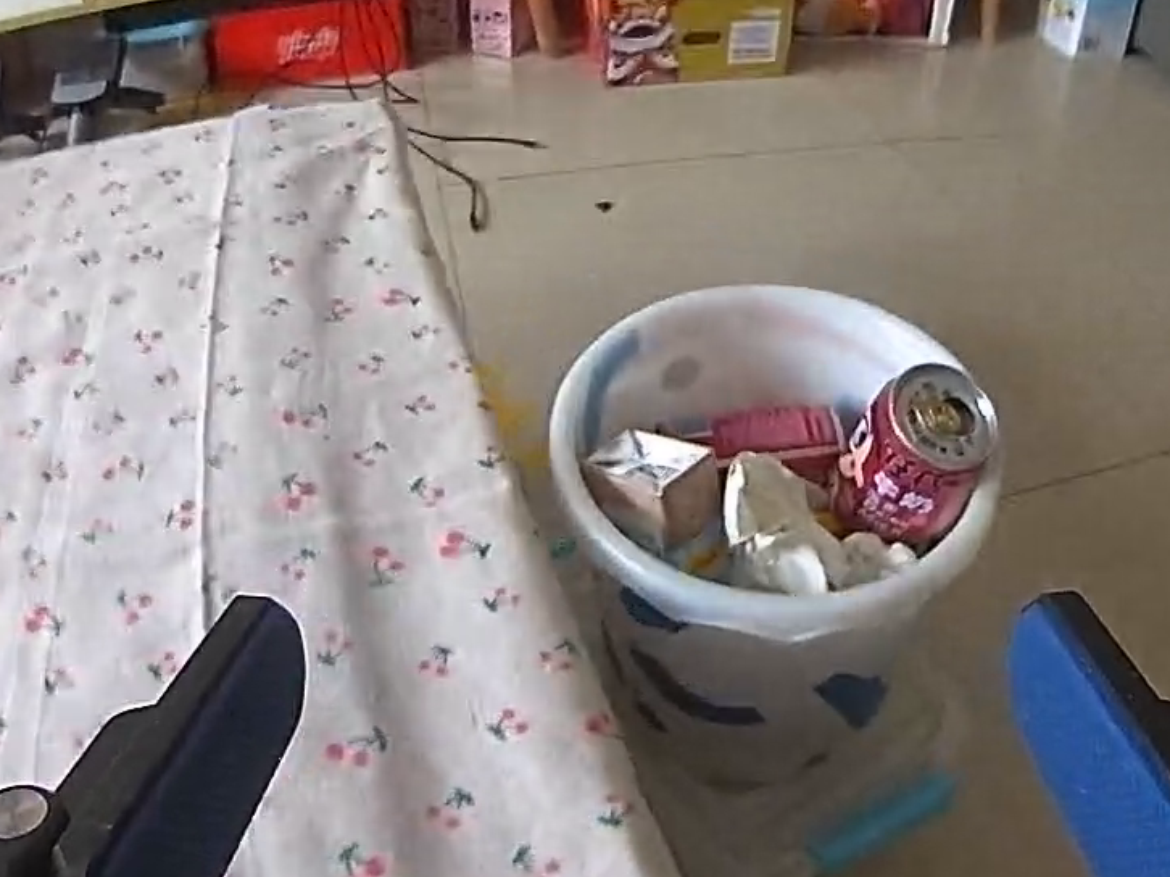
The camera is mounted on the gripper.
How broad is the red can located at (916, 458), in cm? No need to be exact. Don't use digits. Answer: Five centimetres.
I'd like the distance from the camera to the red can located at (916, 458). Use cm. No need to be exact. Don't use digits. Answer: Thirty-seven centimetres.
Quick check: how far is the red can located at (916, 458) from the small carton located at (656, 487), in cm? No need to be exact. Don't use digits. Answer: Ten centimetres.
